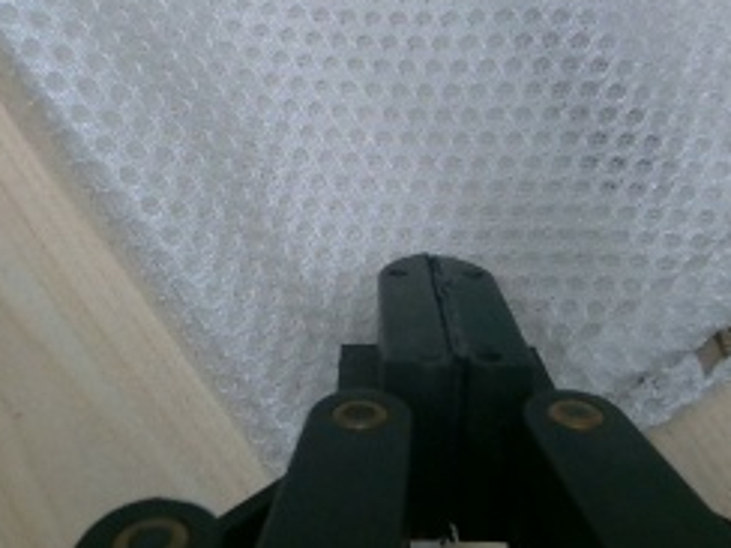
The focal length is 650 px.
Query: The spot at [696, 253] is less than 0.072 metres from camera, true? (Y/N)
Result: N
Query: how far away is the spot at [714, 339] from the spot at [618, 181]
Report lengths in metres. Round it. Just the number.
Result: 0.03
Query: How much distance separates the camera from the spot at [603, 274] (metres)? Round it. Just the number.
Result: 0.10
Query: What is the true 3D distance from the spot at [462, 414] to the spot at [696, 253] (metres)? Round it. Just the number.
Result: 0.06
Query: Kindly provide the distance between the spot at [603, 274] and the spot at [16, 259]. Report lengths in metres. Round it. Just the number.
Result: 0.10
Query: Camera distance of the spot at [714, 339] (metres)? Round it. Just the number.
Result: 0.10
